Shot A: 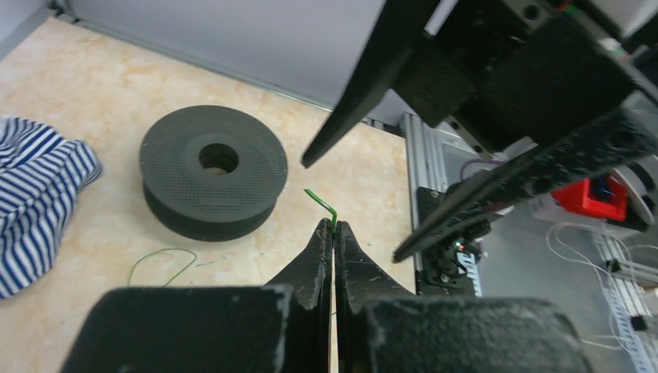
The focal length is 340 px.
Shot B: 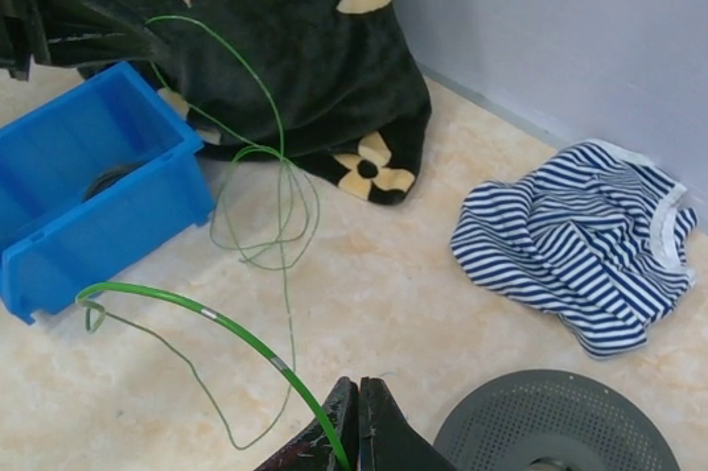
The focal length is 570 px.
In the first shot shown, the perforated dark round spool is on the left.
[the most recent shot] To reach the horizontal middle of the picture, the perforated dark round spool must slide left.
